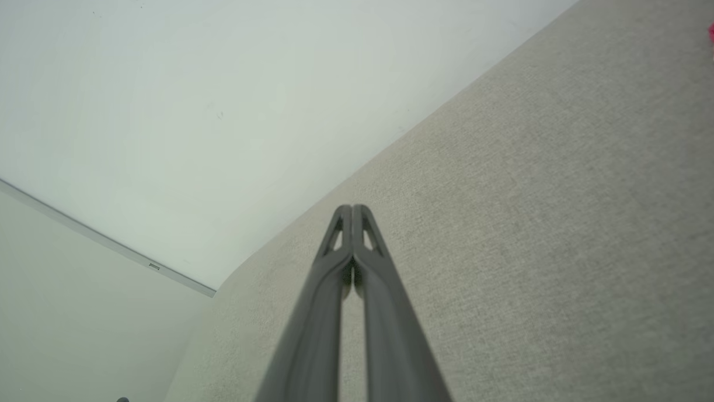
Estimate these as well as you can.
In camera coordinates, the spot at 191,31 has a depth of 0.531 m.
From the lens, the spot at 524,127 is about 0.256 m away.
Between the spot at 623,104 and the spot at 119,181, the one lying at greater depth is the spot at 119,181.
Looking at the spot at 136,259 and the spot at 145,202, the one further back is the spot at 136,259.
